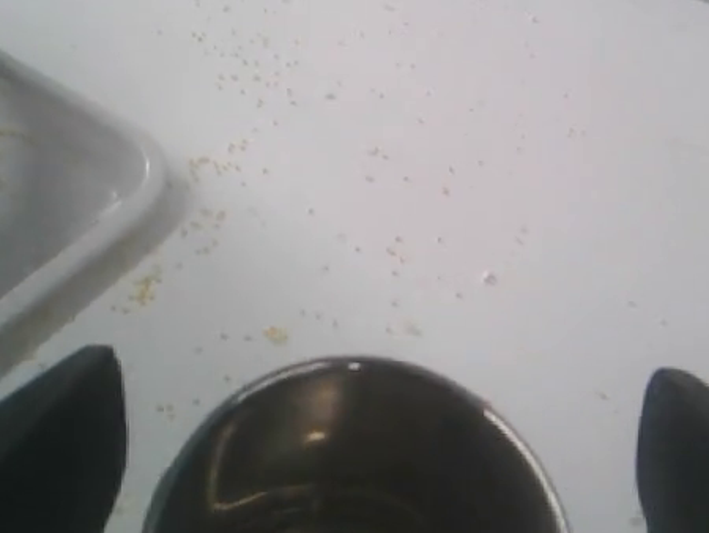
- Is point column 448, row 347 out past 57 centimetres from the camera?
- No
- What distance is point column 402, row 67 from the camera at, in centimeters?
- It's 34.5 centimetres away.
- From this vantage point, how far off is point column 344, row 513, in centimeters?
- Depth: 17.2 centimetres.
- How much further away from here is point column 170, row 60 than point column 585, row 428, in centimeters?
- 8.9 centimetres more distance.
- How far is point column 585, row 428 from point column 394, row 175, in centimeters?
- Estimated: 11.6 centimetres.
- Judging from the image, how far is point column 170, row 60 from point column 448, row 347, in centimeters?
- Close to 17.6 centimetres.
